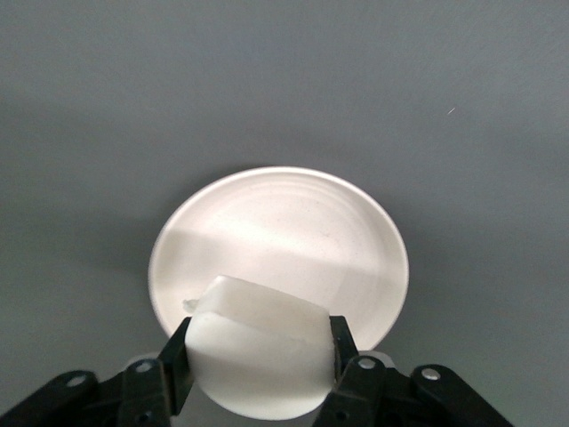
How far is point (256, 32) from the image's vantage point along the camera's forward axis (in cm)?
22.2

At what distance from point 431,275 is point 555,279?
4.62 inches

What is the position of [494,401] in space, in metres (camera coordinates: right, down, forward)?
(0.224, 0.199, 0.369)

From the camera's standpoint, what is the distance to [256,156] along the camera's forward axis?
25.4cm

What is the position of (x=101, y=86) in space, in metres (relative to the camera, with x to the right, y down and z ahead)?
(-0.125, -0.088, 0.230)

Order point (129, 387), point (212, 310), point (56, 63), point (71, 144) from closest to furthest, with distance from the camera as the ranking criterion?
point (129, 387) < point (212, 310) < point (56, 63) < point (71, 144)

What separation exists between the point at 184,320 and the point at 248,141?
140 mm

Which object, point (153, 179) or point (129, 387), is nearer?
point (129, 387)

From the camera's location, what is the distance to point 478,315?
12.66 inches

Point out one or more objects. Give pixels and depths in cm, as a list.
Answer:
- empty plate [294,230]: 27.1 cm
- white bun [254,329]: 12.4 cm

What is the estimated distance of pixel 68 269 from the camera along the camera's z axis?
0.284 m

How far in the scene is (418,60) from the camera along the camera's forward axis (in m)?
0.232

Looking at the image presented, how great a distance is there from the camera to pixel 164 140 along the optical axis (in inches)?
9.71

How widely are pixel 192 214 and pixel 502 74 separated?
24.0 cm

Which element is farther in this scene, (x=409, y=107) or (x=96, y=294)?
(x=96, y=294)

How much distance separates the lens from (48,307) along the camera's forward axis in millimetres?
297

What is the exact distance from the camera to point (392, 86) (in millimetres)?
238

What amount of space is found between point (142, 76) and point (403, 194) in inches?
8.13
